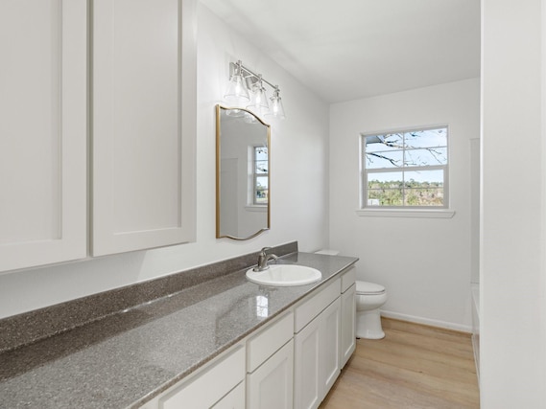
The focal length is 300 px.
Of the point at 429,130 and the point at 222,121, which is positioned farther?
the point at 429,130

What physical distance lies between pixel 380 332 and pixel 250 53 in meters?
2.72

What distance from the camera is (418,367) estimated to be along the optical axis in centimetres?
232

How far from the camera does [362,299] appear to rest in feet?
8.88

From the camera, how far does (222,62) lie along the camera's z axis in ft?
6.22

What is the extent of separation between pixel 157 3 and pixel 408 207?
298cm

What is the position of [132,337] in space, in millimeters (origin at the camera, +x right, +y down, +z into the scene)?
(-497, 474, 1056)

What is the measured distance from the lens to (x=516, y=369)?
3.73 ft

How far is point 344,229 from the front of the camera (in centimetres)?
350

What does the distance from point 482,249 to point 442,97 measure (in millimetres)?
2322

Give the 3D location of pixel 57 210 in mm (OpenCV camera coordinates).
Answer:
(-594, 16, 821)

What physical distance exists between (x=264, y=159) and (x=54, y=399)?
1855 millimetres

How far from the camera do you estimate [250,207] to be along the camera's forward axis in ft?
7.15

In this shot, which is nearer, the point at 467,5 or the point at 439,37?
the point at 467,5

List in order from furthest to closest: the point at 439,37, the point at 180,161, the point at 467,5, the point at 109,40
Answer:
the point at 439,37 > the point at 467,5 > the point at 180,161 > the point at 109,40

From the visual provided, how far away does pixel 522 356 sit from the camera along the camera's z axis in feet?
3.70

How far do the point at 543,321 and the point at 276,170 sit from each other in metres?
1.87

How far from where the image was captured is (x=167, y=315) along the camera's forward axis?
1.26 meters

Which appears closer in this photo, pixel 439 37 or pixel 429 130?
pixel 439 37

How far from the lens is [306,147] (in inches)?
119

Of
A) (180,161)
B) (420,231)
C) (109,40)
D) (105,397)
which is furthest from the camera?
(420,231)

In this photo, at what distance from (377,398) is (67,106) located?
2325 mm

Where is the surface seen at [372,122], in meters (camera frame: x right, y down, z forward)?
(1.13, -0.94, 3.33)
